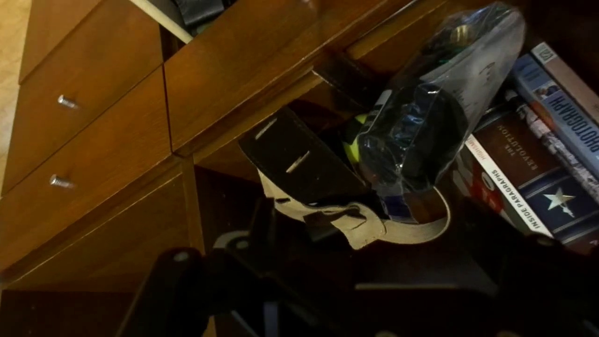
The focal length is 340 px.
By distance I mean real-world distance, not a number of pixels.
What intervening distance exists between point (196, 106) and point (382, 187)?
0.187 m

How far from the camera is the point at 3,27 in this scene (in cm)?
119.9

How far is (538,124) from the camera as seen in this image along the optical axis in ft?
1.060

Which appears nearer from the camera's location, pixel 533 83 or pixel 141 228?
pixel 533 83

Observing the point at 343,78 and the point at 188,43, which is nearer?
the point at 343,78

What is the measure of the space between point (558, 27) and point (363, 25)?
17.9cm

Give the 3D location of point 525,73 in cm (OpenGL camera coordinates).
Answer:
(20.9, 9.0, -32.0)

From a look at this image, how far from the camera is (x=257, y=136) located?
0.271m

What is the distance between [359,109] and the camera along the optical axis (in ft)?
1.055

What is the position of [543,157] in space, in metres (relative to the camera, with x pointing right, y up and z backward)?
(0.220, 0.013, -0.313)

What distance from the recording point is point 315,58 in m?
0.272

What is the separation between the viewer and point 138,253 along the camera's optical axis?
0.459m

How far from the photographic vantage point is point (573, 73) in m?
0.296

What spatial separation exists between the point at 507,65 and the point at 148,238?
0.421 metres

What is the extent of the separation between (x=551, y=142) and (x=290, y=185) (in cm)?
24.1

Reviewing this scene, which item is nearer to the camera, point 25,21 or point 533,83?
point 533,83

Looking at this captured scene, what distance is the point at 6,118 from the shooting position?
1519 mm

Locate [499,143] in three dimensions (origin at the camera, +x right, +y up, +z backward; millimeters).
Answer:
(193, 26, -335)

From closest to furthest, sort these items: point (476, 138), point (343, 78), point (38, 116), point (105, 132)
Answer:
point (343, 78) < point (476, 138) < point (105, 132) < point (38, 116)

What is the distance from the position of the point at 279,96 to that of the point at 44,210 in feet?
1.120

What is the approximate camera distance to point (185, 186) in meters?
0.321

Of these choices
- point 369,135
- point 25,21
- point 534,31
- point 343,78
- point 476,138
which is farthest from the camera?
point 25,21

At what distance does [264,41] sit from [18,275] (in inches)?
16.94
